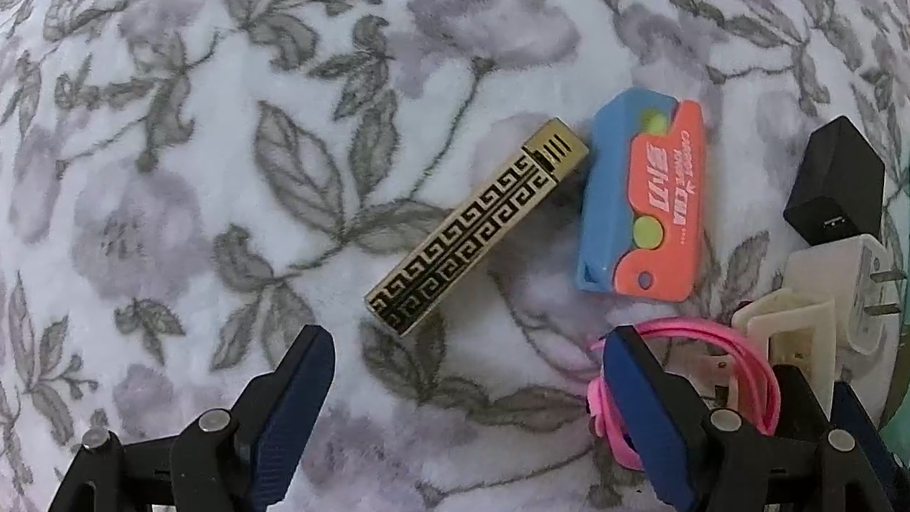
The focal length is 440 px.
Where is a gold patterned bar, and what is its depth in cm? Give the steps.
Location: (549, 156)
Edges: (381, 320), (571, 131)
Apparent size = sqrt((571 - 381)^2 + (320 - 131)^2) = 268 px
True size ≈ 8.1 cm
Depth = focal length * true size / apparent size = 440 * 8.1 / 268 = 13.3 cm
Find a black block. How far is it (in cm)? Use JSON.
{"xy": [836, 194], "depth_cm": 12.7}
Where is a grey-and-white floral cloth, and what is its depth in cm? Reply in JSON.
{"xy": [282, 10], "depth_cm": 16.0}
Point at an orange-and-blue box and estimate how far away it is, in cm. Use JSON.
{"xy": [641, 224], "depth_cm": 13.0}
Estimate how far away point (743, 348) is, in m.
0.108
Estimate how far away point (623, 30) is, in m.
0.166
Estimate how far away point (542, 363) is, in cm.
13.8
